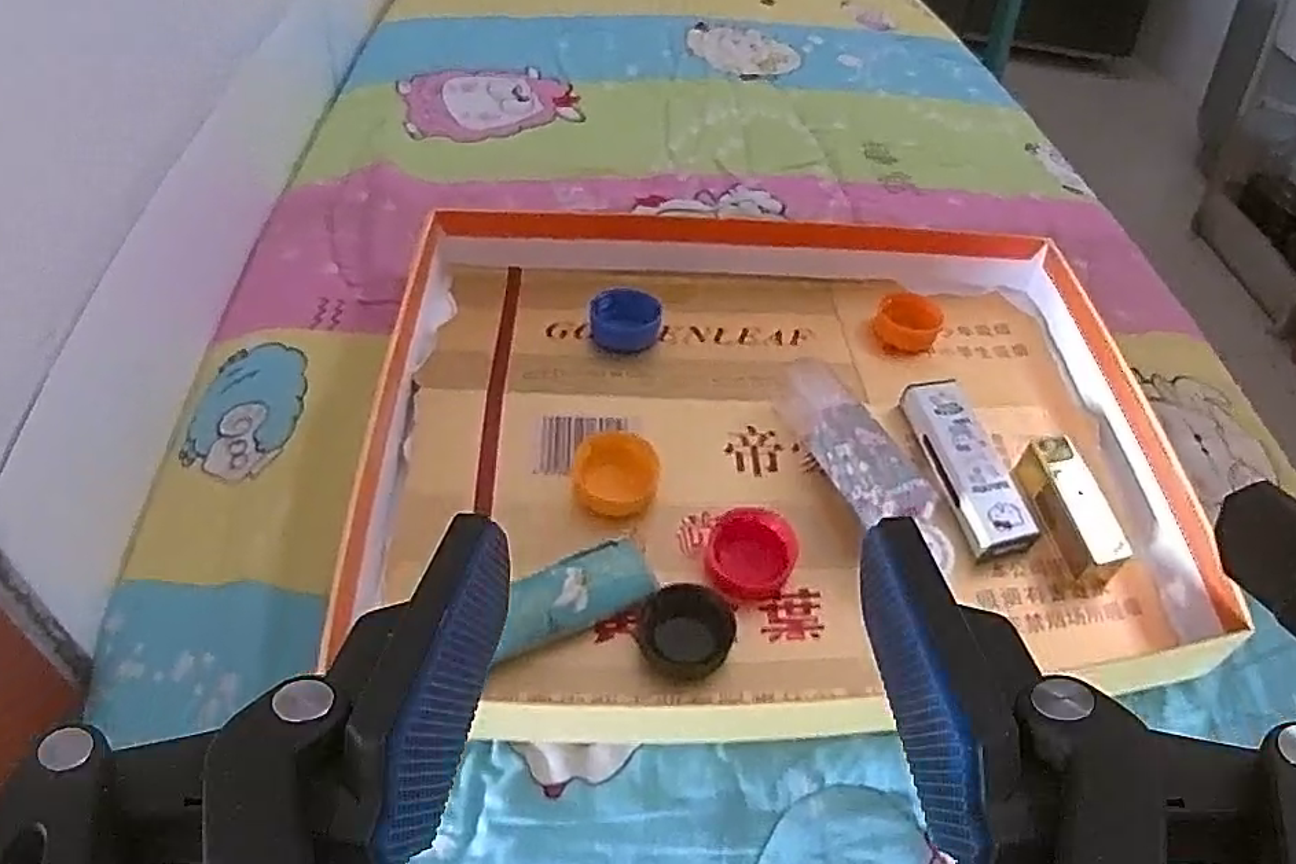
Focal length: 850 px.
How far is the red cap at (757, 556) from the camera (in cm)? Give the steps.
Physical span ≈ 3.1 cm
Edges: (706, 539), (793, 568)
Apparent span = √((793 − 706)² + (568 − 539)²) = 92 px
Distance from the camera = focal length × physical span / apparent span = 850 × 3.1 / 92 = 28.6 cm
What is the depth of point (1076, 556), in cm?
28.5
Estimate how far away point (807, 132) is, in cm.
53.3
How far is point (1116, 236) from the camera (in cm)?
48.1
